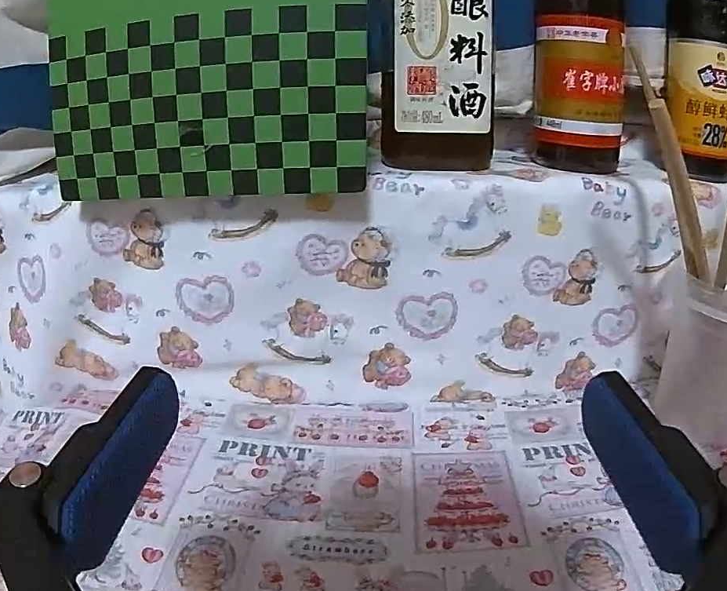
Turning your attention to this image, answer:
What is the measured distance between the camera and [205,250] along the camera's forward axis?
0.873 ft

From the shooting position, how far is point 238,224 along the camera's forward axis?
0.853 feet

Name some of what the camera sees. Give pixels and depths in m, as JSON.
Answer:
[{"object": "green checkered box", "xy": [210, 70], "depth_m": 0.204}]

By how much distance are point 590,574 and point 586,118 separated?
0.259m

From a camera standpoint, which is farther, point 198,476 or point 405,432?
point 405,432

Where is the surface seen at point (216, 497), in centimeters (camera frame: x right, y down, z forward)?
(-7.7, 10.8, 23.0)

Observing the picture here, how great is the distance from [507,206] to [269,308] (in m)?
0.151

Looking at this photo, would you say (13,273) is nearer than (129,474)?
No

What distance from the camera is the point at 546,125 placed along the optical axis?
0.935ft

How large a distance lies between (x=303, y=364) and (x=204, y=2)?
0.216 meters

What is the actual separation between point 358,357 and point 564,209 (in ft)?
0.504

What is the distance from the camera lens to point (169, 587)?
0.173 meters

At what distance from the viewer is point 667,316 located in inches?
11.55

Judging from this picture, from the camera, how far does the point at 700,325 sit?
22.5cm

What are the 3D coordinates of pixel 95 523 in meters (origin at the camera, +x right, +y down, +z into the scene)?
(-0.047, 0.042, 0.070)

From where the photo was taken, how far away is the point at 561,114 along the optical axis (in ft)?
0.897

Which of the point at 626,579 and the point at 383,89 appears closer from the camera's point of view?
the point at 626,579

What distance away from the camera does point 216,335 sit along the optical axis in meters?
0.289
